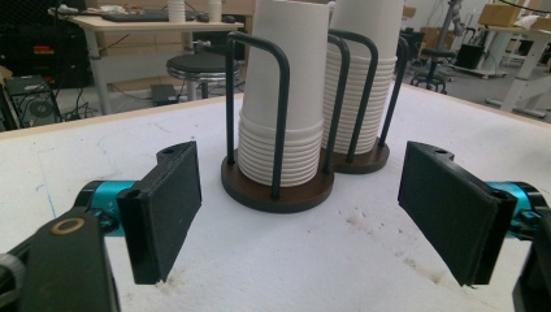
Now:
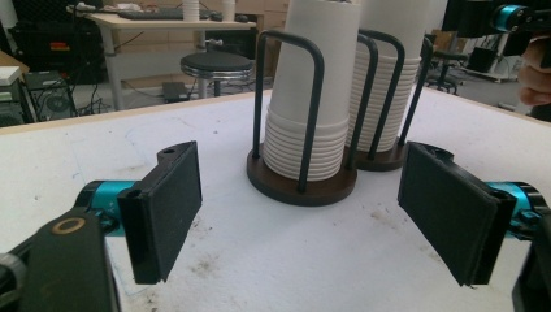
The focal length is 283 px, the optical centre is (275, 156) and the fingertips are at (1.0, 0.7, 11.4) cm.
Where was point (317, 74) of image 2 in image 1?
[283, 78]
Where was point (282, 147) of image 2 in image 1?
[254, 152]
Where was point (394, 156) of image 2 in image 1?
[374, 158]
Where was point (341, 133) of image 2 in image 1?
[314, 137]
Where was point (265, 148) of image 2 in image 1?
[239, 154]
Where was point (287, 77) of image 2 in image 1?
[257, 81]
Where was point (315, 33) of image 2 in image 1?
[281, 35]
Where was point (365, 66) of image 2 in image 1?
[338, 67]
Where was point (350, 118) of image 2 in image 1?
[324, 120]
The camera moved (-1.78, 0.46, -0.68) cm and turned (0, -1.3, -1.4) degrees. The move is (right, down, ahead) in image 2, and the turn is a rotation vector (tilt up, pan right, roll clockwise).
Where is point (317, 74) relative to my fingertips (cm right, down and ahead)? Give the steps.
Same point in image 1: (283, 78)
Lens distortion: small
With the camera's turn undone = (283, 78) rotated by (0, 1.3, 1.4) degrees = (291, 78)
Shift in x = 291 − 317 = -26 px
Pixels from centre = 291 − 275 = 16 px
Depth = (focal length × move right − pixels from centre × move ahead) ÷ shift = (283 × (-1.78) − 16 × (-0.68)) ÷ (-26) = (-503.74 − (-10.88)) ÷ (-26) = -492.86 ÷ (-26) = 19.0 cm
Right of the camera = (x − centre x) × depth ÷ focal length = (317 − 275) × 19.0 ÷ 283 = 2.8 cm
Down from the camera = (y − centre y) × depth ÷ focal length = (74 − 156) × 19.0 ÷ 283 = -5.5 cm
From the fingertips = (right, down, depth) − fingertips = (2.8, -5.5, 19.0) − (1.0, 0.7, 11.4) = (1.8, -6.2, 7.6) cm
Would the fingertips close on that exact spot? no
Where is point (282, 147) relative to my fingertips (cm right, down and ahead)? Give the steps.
Same point in image 1: (254, 152)
Lens distortion: small
With the camera's turn undone = (254, 152) rotated by (0, 1.3, 1.4) degrees = (261, 152)
Shift in x = 261 − 282 = -21 px
Pixels from centre = 261 − 275 = -14 px
Depth = (focal length × move right − pixels from centre × move ahead) ÷ shift = (283 × (-1.78) − (-14) × (-0.68)) ÷ (-21) = (-503.74 − 9.52) ÷ (-21) = -513.26 ÷ (-21) = 24.4 cm
Right of the camera = (x − centre x) × depth ÷ focal length = (282 − 275) × 24.4 ÷ 283 = 0.6 cm
Down from the camera = (y − centre y) × depth ÷ focal length = (147 − 156) × 24.4 ÷ 283 = -0.8 cm
From the fingertips = (right, down, depth) − fingertips = (0.6, -0.8, 24.4) − (1.0, 0.7, 11.4) = (-0.4, -1.5, 13.0) cm
Would the fingertips close on that exact spot? no
